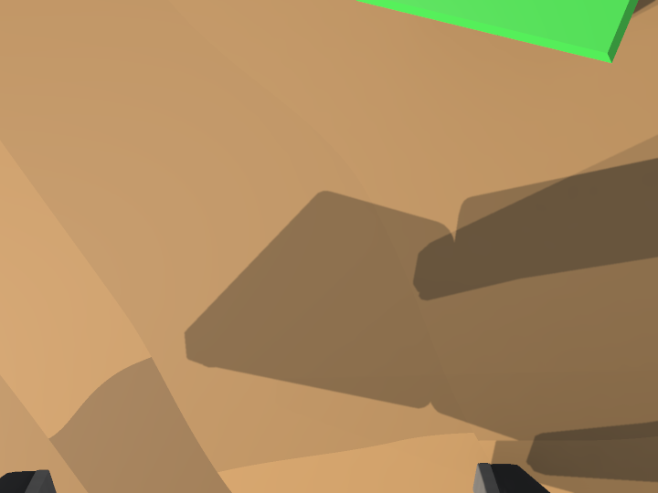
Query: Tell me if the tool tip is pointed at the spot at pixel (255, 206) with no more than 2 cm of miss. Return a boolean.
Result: False
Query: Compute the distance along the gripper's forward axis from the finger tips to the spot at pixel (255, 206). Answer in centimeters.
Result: 2.2
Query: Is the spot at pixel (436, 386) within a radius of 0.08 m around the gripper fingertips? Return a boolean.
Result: True
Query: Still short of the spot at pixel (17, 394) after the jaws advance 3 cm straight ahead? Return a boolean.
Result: True
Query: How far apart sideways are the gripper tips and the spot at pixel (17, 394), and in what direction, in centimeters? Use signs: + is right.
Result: -7.2
